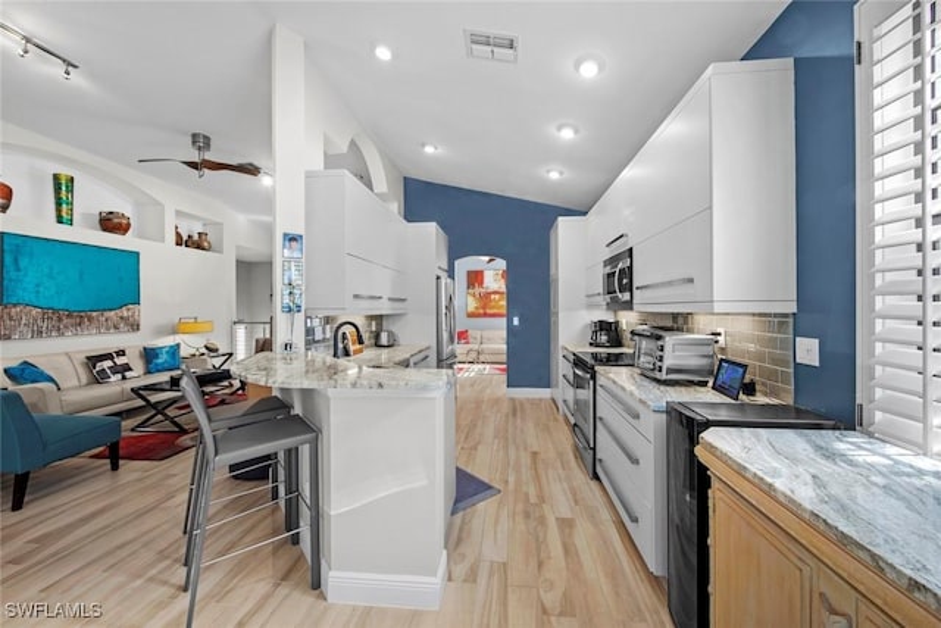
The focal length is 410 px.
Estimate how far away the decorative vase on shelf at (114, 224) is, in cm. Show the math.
Opposite edges: (98, 223), (131, 223)
Real size ≈ 39.9 cm
Apparent size = 131 − 98 = 33 px
Depth = focal length × real size ÷ apparent size = 410 × 39.9 ÷ 33 = 495.7 cm
